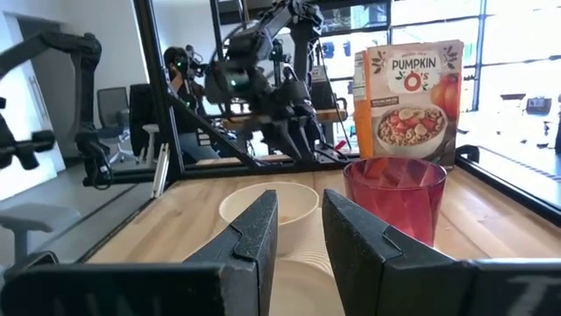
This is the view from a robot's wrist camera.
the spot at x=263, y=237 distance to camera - 69 mm
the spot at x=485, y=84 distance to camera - 3544 mm
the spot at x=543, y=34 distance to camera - 3187 mm
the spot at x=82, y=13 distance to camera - 3594 mm
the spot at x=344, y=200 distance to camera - 95 mm
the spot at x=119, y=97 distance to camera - 3526 mm
